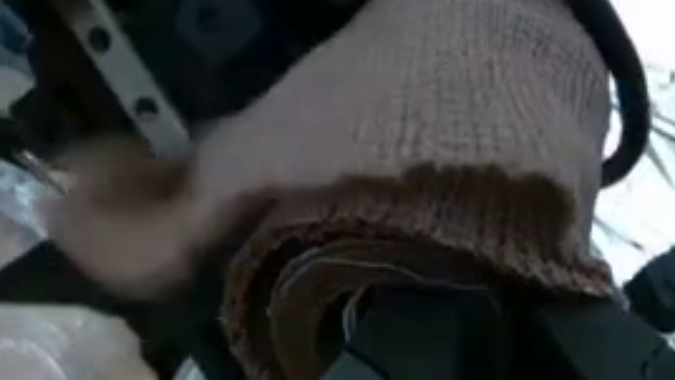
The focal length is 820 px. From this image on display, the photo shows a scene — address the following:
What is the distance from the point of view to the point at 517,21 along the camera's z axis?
0.418ft

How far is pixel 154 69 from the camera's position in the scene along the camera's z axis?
0.684ft

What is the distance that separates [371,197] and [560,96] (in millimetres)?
36

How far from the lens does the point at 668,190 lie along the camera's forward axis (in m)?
4.67

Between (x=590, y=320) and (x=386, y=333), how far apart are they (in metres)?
0.02

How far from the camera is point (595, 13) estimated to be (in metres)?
0.14

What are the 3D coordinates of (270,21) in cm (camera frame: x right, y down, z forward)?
(-1.7, -4.4, 21.4)

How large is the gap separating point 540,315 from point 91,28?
0.496ft

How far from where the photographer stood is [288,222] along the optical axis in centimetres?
10.3

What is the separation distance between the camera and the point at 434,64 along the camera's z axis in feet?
0.39

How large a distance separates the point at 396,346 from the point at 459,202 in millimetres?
29

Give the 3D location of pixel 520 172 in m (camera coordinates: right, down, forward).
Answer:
(0.023, -0.002, 0.100)

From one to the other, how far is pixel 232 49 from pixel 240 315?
4.57 inches

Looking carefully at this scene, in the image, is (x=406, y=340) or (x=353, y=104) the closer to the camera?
(x=406, y=340)

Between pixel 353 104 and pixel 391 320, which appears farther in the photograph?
pixel 353 104

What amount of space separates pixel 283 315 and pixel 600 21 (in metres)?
0.08

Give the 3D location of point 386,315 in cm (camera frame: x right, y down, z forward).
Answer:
(0.5, 1.2, 8.1)

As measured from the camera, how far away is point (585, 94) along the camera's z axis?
0.401 ft

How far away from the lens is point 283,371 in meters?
0.11

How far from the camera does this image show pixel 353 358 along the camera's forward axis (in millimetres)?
72
